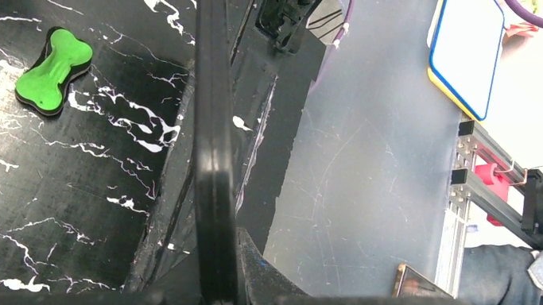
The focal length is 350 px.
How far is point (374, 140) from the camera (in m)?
0.548
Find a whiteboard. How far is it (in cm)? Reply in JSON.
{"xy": [470, 28], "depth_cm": 71.6}
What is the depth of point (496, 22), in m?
0.783
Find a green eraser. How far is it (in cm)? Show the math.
Position in the image: (41, 86)
Edge pixels: (32, 106), (76, 38)
Size in pixels = sqrt((76 - 32)^2 + (106 - 38)^2) = 81 px
Real size: about 7.3 cm
Depth = focal length * real size / size in pixels = 350 * 7.3 / 81 = 31.5 cm
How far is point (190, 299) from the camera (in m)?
0.074
